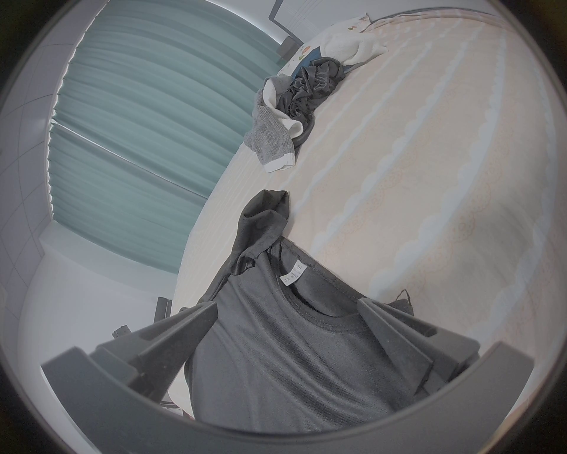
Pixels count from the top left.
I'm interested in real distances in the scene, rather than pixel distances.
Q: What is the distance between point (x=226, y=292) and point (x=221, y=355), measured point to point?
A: Looks like 0.123 metres.
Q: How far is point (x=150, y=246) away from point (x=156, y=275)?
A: 0.566 metres
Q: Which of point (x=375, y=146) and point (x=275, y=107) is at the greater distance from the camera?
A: That would be point (x=275, y=107).
